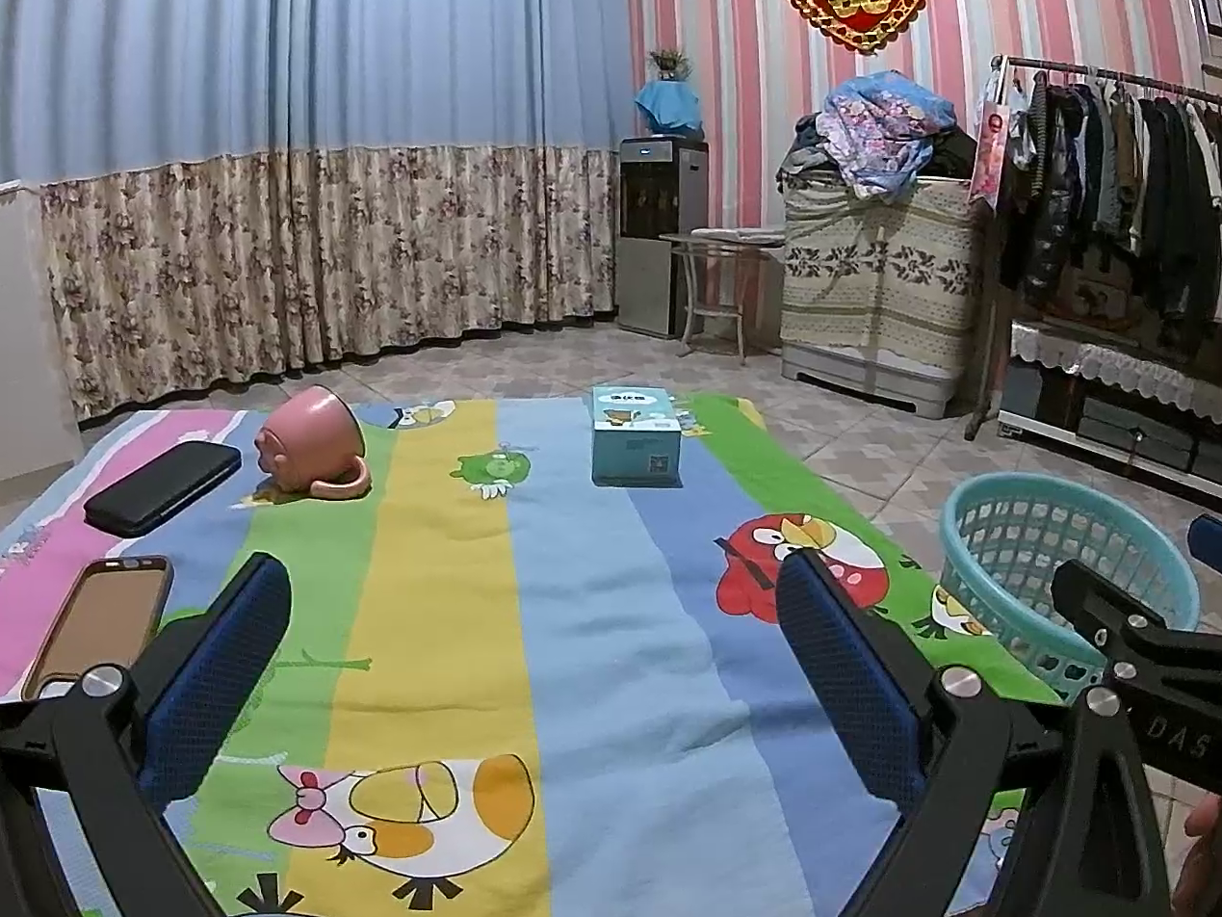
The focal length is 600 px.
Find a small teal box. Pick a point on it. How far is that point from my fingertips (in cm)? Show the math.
Where the fingertips would meet: at (527, 546), depth ≈ 13.1 cm
Small teal box: at (634, 436), depth ≈ 47.5 cm
Ahead = object depth − fingertip depth = 47.5 − 13.1 = 34.4 cm
Right of the fingertips ≈ 8.5 cm
Down from the fingertips ≈ 0.2 cm
Distance = √(ahead² + right² + down²) = √(34.4² + 8.5² + 0.2²) = 35.4 cm
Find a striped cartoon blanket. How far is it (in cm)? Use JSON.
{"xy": [598, 646], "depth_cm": 29.7}
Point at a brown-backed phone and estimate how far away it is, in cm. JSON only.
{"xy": [101, 627], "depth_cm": 27.7}
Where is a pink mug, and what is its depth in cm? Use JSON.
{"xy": [314, 444], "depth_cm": 45.9}
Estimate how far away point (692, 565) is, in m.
0.366
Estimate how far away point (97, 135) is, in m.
1.682
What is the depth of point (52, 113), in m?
1.527
